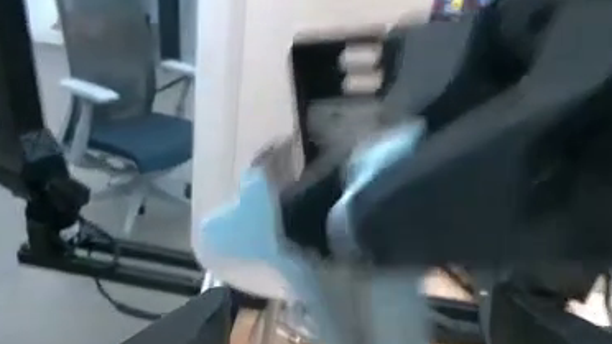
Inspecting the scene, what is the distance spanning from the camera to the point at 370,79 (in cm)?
19.4

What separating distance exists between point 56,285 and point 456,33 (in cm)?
218.8

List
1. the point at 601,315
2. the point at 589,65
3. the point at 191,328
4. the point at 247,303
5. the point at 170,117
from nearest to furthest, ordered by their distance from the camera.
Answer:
1. the point at 191,328
2. the point at 589,65
3. the point at 247,303
4. the point at 601,315
5. the point at 170,117

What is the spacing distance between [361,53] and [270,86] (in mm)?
142

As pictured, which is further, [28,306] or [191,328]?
[28,306]

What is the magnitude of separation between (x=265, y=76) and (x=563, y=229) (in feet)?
0.794

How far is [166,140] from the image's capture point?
2374mm

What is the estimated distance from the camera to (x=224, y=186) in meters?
0.368

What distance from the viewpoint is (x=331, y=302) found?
0.107 metres

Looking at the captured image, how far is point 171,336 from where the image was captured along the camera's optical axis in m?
0.079

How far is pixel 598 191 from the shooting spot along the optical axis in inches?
4.45

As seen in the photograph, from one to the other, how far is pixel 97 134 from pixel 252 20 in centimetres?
214.4

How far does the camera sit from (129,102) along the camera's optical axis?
2.348m

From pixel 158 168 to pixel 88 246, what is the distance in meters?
1.659

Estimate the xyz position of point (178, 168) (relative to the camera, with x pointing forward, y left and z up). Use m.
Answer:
(2.678, 0.632, 0.013)

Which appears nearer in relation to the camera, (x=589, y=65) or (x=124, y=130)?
(x=589, y=65)

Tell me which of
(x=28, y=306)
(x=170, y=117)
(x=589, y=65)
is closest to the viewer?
(x=589, y=65)

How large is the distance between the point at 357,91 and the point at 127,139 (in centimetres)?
226.9

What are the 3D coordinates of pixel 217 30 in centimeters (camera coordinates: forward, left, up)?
(32.3, 5.2, 8.3)

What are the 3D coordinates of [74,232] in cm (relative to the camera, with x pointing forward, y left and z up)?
(68.8, 29.8, -7.9)

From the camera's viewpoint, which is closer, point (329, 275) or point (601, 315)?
point (329, 275)

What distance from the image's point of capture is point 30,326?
179.3 centimetres

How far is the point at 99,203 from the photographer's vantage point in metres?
2.336
